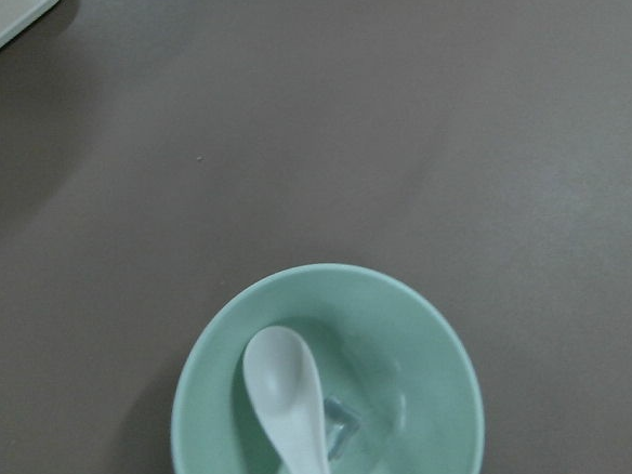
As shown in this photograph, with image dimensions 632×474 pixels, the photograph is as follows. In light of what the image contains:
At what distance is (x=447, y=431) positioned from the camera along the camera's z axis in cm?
23.1

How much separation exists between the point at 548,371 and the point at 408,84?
20.9 centimetres

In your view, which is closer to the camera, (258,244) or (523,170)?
(258,244)

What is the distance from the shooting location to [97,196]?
30.5 centimetres

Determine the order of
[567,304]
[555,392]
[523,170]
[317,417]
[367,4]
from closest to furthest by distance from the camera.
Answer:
1. [317,417]
2. [555,392]
3. [567,304]
4. [523,170]
5. [367,4]

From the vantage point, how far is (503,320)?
0.964 feet

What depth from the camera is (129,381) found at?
0.27 meters

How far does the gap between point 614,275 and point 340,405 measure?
0.627 ft

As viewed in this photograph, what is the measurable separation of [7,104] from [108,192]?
0.10 metres

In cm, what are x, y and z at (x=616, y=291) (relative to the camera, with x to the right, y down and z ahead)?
(18.6, 3.4, 30.5)

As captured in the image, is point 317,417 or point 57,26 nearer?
point 317,417

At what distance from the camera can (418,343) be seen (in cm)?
24.4

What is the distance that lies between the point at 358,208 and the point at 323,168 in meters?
0.04

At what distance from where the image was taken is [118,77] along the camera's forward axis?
0.34m

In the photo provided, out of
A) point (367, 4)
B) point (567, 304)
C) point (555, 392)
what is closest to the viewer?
point (555, 392)

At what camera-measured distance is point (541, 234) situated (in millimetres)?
317

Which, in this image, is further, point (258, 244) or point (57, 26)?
point (57, 26)

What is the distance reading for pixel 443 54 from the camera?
0.37 meters

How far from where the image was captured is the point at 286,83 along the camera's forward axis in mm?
347

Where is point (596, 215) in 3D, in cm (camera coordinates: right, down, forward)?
(18.5, -1.4, 32.5)

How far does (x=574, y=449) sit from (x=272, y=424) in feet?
0.54

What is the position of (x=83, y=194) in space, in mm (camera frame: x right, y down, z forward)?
(-140, -26, 305)

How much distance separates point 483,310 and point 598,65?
0.22 meters
